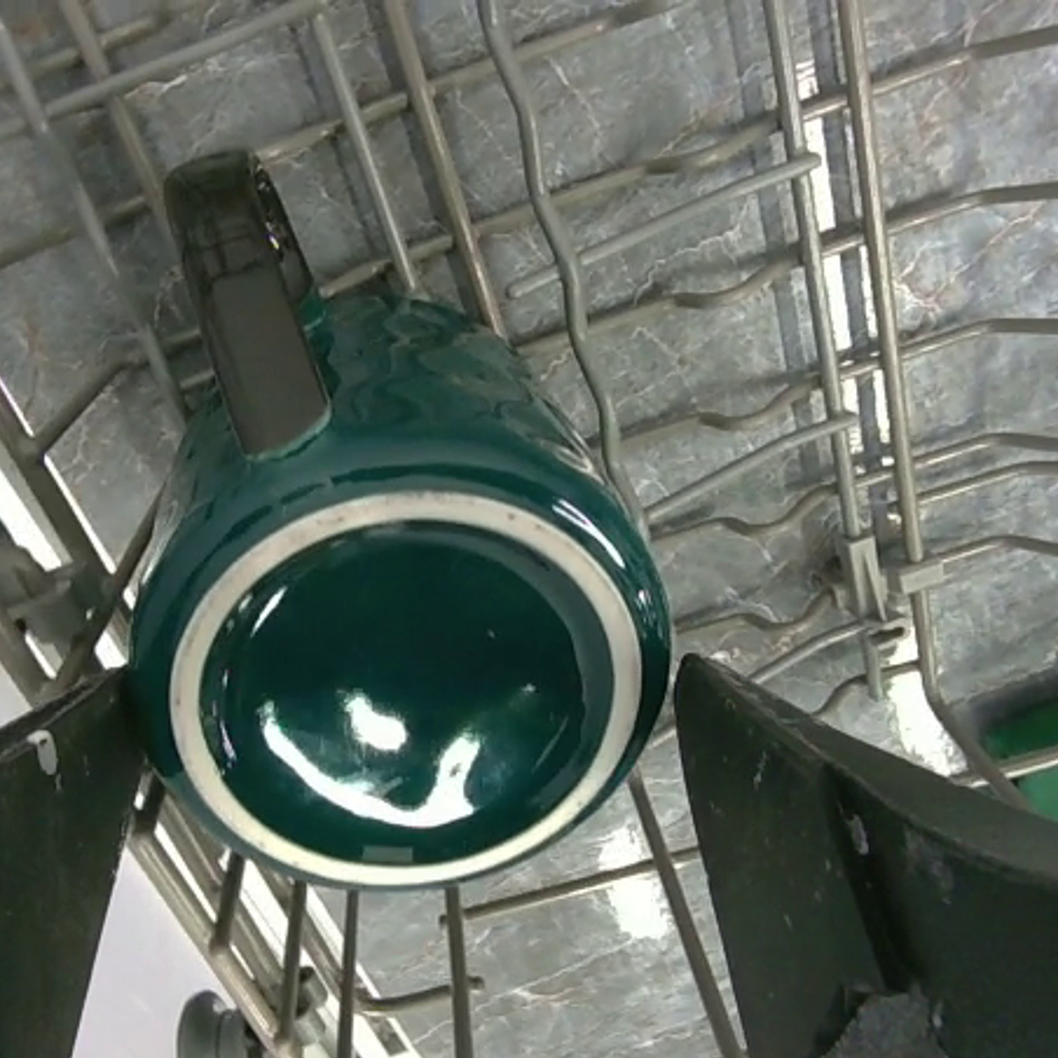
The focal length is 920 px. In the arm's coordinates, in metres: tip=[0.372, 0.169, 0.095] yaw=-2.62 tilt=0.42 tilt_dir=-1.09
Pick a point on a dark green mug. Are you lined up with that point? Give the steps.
Dark green mug: pixel (401, 633)
Going straight down, the gripper lands at: (412, 679)
Error right in the picture ≈ -0.001 m
Error up in the picture ≈ 0.016 m
Picture right, in the arm's axes = (cos(yaw), sin(yaw)) = (cos(-2.62), sin(-2.62)) = (-0.867, -0.498)
Picture up, in the arm's axes = (-sin(yaw), cos(yaw)) = (0.498, -0.867)
Move = error right * picture right + error up * picture up = -0.001 * (-0.867, -0.498) + 0.016 * (0.498, -0.867) = (0.009, -0.013) m
New position = tip + move = (0.372, 0.169) + (0.009, -0.013) = (0.381, 0.156) m
Length of the move = sqrt(0.009^2 + (-0.013)^2) = 0.016 m
Lined up (within 0.02 m)? 0.016 < 0.02, so yes
